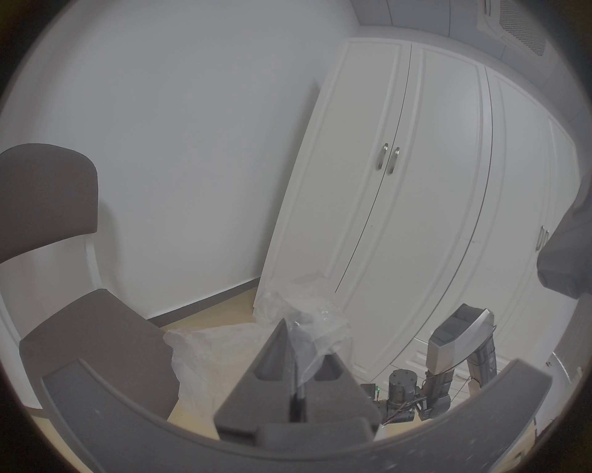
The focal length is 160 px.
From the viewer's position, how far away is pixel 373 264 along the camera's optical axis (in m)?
0.58

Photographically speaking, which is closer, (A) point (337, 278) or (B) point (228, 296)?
(A) point (337, 278)

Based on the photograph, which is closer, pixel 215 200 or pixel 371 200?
pixel 371 200

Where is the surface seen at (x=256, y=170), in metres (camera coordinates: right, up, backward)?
(-0.207, 0.348, -0.787)

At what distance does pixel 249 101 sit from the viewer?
0.55 metres

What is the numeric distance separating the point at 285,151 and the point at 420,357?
1277 mm

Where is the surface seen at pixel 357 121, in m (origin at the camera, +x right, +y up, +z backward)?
(0.262, 0.487, -0.549)

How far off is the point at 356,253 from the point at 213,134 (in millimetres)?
740

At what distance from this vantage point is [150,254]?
0.49 metres

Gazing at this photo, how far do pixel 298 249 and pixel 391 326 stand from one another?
1.742 ft

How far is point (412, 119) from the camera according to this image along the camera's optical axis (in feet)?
1.45

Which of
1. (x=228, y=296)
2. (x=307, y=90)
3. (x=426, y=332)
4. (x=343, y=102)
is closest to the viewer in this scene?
(x=426, y=332)

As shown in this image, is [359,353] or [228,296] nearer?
[359,353]

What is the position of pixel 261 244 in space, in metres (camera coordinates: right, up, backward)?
(-0.244, -0.057, -1.114)

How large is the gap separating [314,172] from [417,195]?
1.401 ft

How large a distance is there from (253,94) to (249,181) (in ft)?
1.39

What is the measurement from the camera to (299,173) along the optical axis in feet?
2.31

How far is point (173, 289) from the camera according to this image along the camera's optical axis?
2.066 ft

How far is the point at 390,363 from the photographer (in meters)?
0.54

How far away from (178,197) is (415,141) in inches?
36.57

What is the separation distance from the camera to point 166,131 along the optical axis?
371 mm

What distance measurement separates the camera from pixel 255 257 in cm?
112.1

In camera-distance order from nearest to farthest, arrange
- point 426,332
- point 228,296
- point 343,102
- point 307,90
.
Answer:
point 426,332 < point 343,102 < point 307,90 < point 228,296
